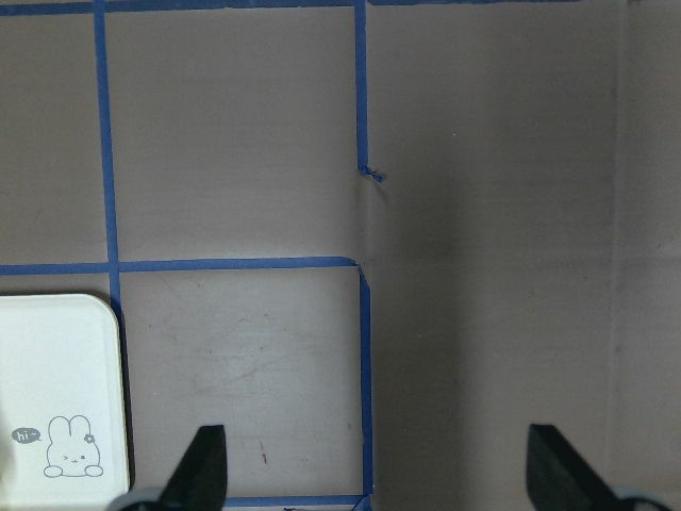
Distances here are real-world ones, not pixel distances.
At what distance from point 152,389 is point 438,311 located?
290mm

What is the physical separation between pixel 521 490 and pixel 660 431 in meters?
0.148

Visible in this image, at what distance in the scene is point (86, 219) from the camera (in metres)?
0.469

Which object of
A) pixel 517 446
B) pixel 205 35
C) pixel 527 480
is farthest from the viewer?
pixel 517 446

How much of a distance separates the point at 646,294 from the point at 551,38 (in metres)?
0.259

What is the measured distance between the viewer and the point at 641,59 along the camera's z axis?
0.457 metres

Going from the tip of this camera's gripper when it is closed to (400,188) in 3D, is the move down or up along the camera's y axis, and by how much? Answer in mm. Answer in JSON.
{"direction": "up", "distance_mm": 122}

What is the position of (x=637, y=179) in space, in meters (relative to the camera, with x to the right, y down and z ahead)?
(0.279, -0.074, 0.466)

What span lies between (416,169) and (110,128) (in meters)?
0.290

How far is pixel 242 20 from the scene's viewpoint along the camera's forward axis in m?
0.453

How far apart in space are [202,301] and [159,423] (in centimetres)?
12.9

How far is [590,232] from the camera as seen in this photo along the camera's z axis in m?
0.470

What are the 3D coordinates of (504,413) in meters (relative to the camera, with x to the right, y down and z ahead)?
(0.159, 0.153, 0.485)

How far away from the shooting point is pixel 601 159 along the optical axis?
1.523 feet

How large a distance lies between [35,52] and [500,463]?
0.594m

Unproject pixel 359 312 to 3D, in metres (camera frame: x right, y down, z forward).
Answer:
(0.015, 0.053, 0.477)

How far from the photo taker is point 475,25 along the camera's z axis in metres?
0.454

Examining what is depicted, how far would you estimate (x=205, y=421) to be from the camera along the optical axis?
1.596ft

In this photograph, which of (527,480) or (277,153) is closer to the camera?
(527,480)

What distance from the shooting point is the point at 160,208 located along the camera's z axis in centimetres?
46.9

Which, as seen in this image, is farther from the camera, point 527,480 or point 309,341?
point 309,341

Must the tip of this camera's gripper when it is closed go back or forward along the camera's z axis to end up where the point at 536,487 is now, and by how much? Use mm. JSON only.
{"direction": "back", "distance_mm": 21}

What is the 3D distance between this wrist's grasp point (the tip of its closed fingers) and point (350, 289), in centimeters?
31.6

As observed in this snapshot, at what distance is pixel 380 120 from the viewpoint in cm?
46.1

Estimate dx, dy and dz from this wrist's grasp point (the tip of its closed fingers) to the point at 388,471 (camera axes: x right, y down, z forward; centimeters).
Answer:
(3.3, 15.5, 33.0)

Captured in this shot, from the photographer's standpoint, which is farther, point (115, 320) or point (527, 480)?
point (115, 320)

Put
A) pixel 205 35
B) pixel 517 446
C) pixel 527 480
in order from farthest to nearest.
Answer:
pixel 517 446, pixel 205 35, pixel 527 480
